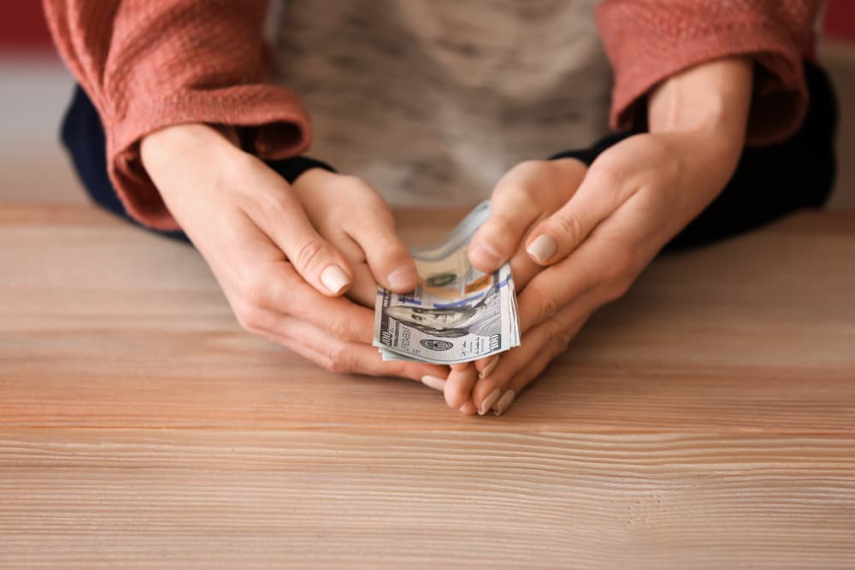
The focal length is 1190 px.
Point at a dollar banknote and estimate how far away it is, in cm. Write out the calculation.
Location: (449, 306)
Opposite edges: (384, 359), (509, 265)
Size in the image = sqrt((509 - 384)^2 + (359 - 265)^2) = 156 px
True size: about 7.5 cm
Depth = focal length * true size / size in the image = 1190 * 7.5 / 156 = 57.2 cm
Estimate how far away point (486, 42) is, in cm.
77.9
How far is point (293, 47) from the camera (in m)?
0.778
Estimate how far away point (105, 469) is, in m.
0.533
